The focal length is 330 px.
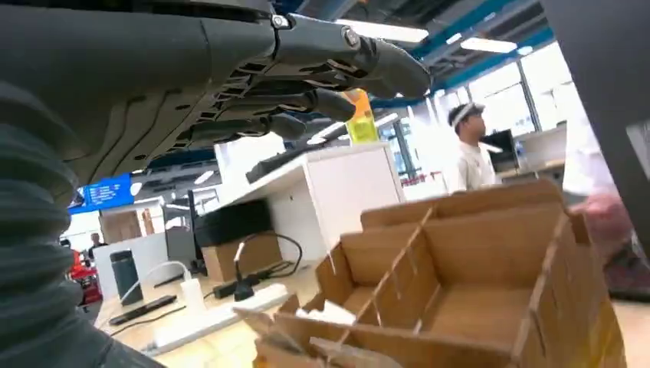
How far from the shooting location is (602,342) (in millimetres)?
184

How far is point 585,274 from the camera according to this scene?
18.5 cm

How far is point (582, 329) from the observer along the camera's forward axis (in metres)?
0.168

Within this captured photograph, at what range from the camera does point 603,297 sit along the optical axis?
198mm

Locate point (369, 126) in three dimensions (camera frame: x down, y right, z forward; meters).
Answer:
(-0.115, 0.086, 0.638)

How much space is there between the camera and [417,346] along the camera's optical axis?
158mm

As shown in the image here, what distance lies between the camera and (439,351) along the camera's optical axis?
149 millimetres

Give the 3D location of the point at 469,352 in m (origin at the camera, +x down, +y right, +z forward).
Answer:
(0.070, 0.061, 0.139)

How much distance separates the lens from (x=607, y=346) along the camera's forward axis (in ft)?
0.615

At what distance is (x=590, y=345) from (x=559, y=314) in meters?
0.043

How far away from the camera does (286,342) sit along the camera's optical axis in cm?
21.4

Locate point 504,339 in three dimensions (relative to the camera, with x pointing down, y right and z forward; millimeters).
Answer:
(83, 98, 180)

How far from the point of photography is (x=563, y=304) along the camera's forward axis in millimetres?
157
